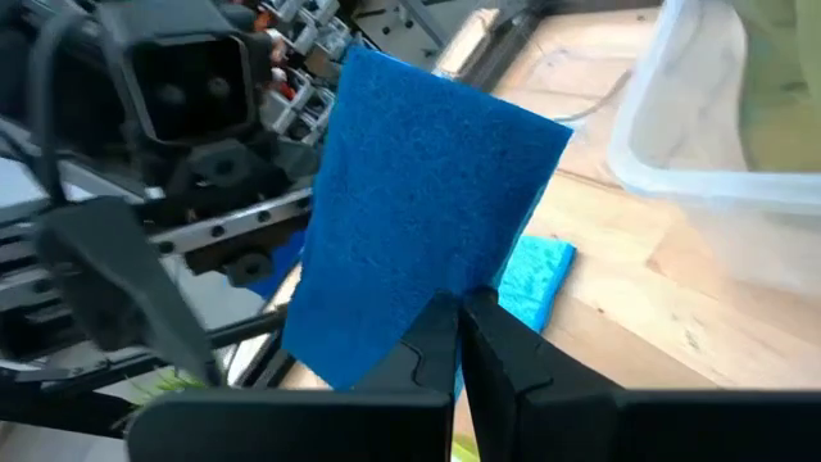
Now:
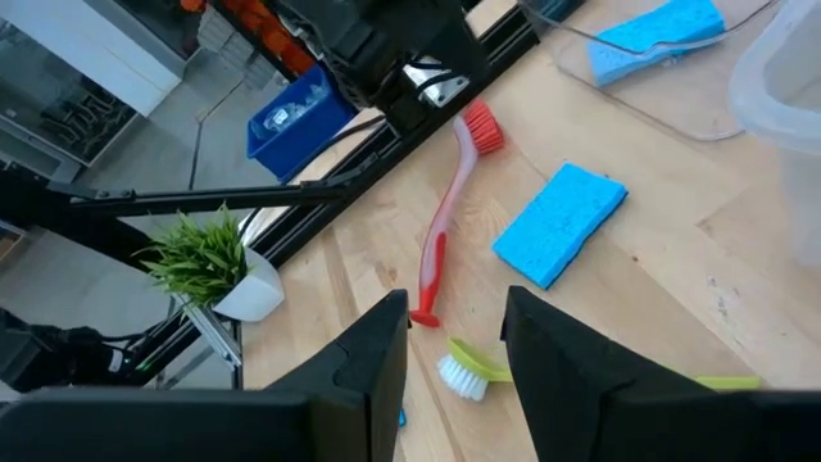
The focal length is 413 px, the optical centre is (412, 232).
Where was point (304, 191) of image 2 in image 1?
[280, 315]
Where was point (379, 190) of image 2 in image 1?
hidden
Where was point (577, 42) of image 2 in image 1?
hidden
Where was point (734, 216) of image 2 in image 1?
[673, 249]
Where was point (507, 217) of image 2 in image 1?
hidden
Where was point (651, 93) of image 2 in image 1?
[570, 153]
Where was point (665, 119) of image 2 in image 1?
[588, 174]
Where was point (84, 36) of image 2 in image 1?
hidden
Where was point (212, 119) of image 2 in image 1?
hidden
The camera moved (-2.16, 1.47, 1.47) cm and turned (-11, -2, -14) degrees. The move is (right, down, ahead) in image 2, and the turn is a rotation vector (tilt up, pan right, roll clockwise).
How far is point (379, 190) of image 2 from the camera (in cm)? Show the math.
In image 1: hidden, so can't triangulate
Depth by eye ~ 54.0 cm
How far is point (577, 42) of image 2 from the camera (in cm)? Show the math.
In image 1: hidden, so can't triangulate
Depth by eye ~ 45.7 cm
